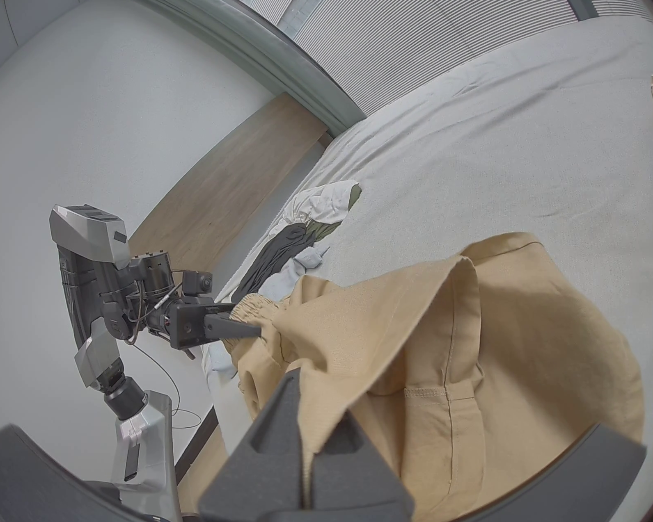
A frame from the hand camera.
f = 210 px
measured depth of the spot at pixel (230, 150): 96.1 centimetres.
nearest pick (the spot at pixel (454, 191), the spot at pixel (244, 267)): The spot at pixel (454, 191).
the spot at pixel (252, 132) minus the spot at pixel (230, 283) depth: 18.9 centimetres.
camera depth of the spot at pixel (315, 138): 124.7 centimetres.
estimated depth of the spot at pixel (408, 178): 39.7 centimetres.
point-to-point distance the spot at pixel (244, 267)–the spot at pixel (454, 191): 79.3 centimetres.
